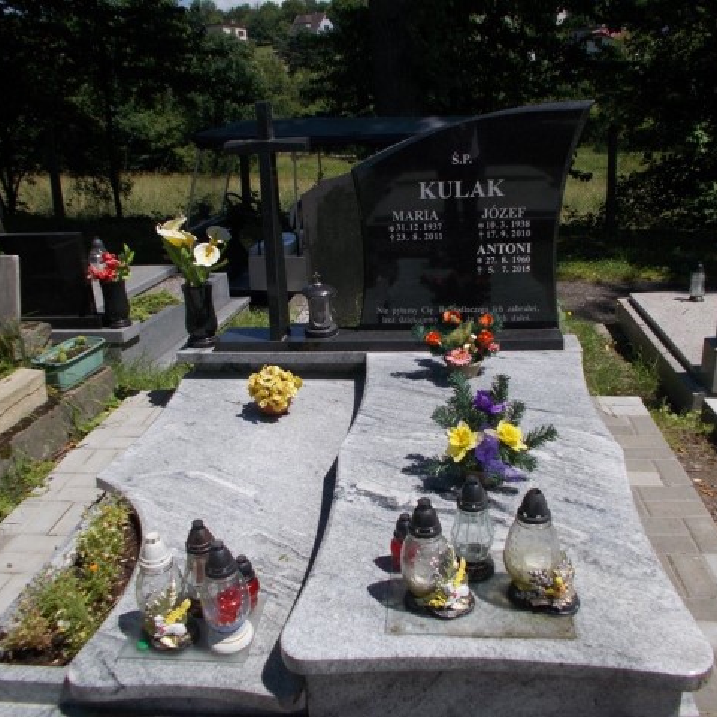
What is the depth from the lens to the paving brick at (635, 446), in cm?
298.5
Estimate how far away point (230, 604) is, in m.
1.714
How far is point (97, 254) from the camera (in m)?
4.562
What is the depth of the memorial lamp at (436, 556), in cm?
170.0
